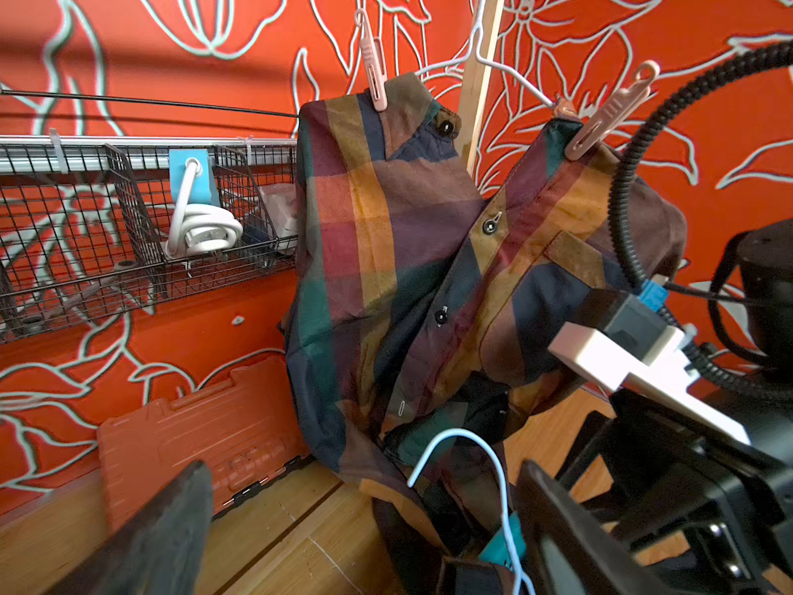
<question>In the wrist camera image, what side-to-side and up-down translation aligns the tool tip with the pink clothespin located at (372,52) in mm? No need to be exact.</question>
<answer>5 millimeters to the right, 130 millimeters up</answer>
<question>Fingers closer to the orange case located at (230,426) or the paler clothespin located at (626,100)?</question>
<answer>The paler clothespin</answer>
<question>Identify whether the plaid shirt located at (445,281) is left or right of the gripper in the image.</question>
<answer>Right</answer>
<question>The plaid shirt located at (445,281): how far in front of the fingers, along the direction the hand points in mm? No need to be exact.</question>
<answer>220 millimeters</answer>
